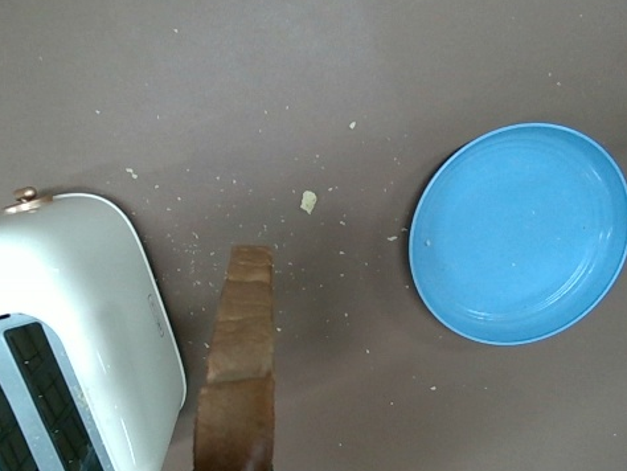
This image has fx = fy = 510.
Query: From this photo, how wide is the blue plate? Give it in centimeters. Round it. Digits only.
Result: 20
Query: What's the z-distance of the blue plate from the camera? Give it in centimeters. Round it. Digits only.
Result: 46
